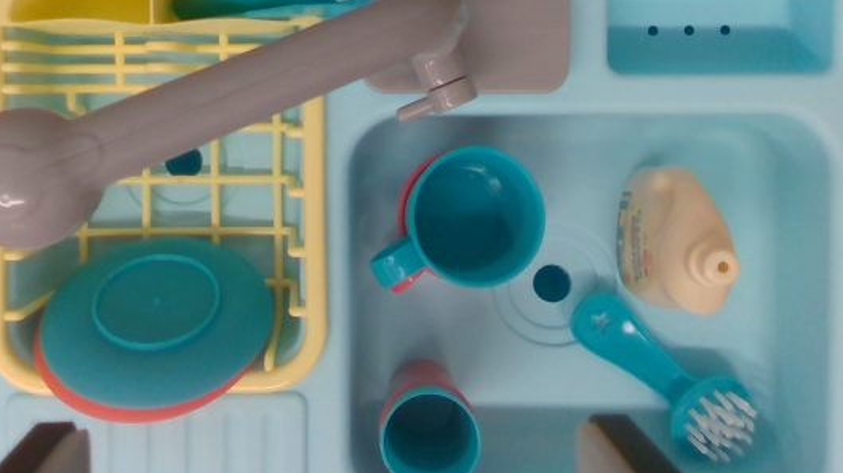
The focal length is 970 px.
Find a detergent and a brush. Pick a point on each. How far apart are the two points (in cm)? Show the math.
Detergent: pixel (675, 240), depth ≈ 38.9 cm
Brush: pixel (666, 369), depth ≈ 45.2 cm
Offset across the image ≈ 7.0 cm
Depth offset = 45.2 - 38.9 = 6.3 cm
Straight-line distance = √(offset across the image² + depth offset²) = √(7.0² + 6.3²) = 9.4 cm
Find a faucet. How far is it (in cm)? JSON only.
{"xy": [203, 122], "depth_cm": 22.4}
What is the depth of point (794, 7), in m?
0.44
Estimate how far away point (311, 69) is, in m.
0.23
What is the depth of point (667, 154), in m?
0.47
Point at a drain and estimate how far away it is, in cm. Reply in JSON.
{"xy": [554, 282], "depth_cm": 47.1}
